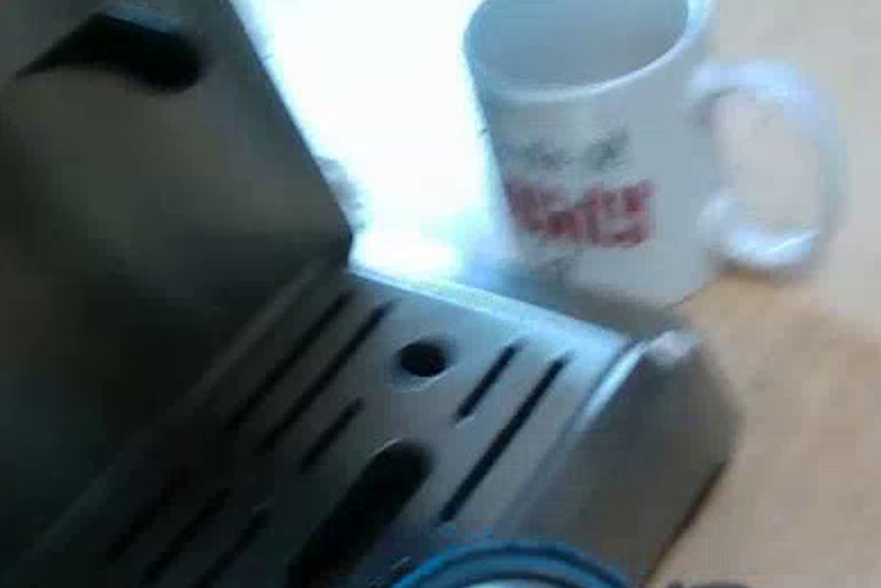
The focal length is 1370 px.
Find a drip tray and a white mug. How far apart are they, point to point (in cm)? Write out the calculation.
Drip tray: at (398, 418), depth ≈ 38.1 cm
White mug: at (555, 96), depth ≈ 41.1 cm
Gap across the image ≈ 10.6 cm
Depth gap = 41.1 - 38.1 = 3.0 cm
Distance = √(gap across the image² + depth gap²) = √(10.6² + 3.0²) = 11.0 cm
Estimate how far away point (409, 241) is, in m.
0.44
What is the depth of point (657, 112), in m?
0.42
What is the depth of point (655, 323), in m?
0.39
